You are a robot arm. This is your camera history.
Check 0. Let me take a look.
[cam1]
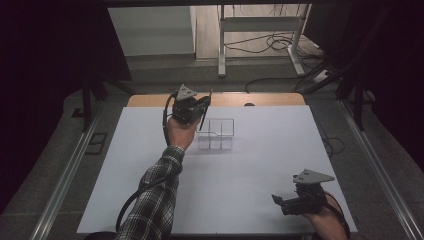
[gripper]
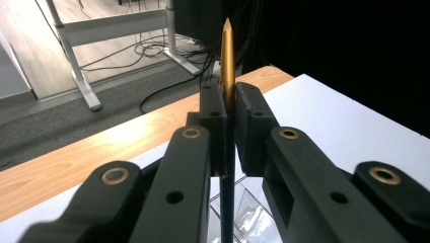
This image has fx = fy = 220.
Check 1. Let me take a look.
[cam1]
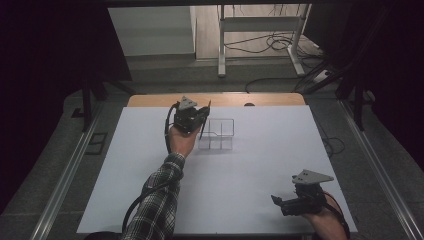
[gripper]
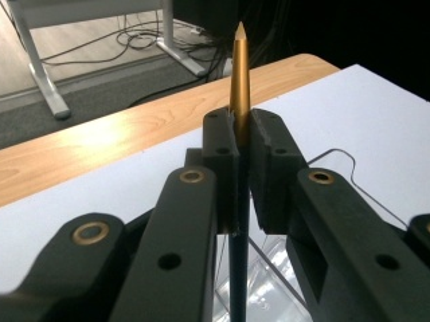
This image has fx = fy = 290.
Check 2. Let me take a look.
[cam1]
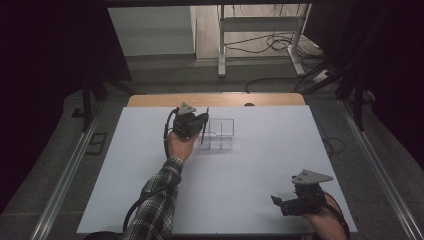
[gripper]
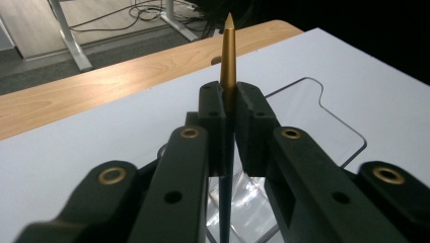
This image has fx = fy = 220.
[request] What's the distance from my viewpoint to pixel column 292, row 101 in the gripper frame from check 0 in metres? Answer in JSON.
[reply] {"value_m": 0.44}
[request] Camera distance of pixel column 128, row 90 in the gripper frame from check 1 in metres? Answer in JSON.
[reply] {"value_m": 1.50}
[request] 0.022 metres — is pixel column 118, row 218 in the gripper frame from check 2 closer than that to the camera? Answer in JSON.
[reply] {"value": false}
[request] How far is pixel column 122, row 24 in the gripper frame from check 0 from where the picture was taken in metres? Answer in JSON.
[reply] {"value_m": 1.42}
